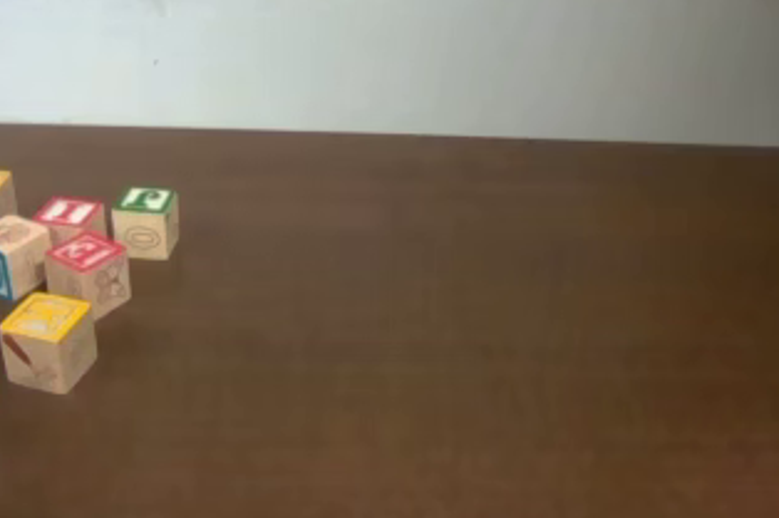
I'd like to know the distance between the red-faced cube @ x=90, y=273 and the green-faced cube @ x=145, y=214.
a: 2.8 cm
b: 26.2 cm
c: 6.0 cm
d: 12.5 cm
c
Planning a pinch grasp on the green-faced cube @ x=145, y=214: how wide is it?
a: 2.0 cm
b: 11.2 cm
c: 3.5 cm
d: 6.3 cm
c
